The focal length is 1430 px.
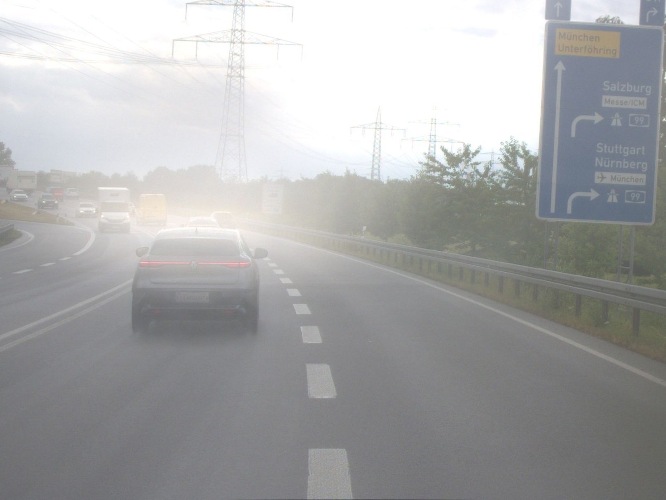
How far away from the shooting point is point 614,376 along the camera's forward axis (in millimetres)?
14728

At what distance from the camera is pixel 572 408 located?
39.8ft

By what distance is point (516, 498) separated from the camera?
26.6 ft

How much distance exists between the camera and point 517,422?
36.3ft

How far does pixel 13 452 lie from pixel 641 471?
4.18 metres

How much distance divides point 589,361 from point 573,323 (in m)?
6.56

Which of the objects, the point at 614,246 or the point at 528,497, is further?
the point at 614,246

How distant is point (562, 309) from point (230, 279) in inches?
361

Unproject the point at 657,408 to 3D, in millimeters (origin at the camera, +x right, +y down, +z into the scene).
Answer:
(2755, 1340, 12115)

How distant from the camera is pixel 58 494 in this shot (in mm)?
8204

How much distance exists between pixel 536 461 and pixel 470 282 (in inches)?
1046

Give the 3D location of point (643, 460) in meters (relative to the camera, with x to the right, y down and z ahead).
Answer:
(2.07, 1.39, 9.52)

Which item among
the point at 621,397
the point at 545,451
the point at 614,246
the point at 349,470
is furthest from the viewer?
the point at 614,246

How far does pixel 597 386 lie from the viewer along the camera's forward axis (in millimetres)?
13816

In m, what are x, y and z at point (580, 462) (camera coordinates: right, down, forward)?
(1.63, 1.39, 9.37)

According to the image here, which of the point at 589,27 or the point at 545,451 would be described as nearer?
the point at 545,451

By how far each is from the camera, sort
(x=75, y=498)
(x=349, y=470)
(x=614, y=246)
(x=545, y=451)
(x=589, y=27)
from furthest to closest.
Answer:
(x=614, y=246)
(x=589, y=27)
(x=545, y=451)
(x=349, y=470)
(x=75, y=498)

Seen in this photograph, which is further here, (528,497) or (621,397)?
(621,397)

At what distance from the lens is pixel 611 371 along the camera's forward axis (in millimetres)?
15300

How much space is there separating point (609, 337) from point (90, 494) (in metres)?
13.0

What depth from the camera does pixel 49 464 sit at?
9.14m

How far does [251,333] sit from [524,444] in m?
8.98

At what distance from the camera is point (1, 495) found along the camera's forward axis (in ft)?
26.8
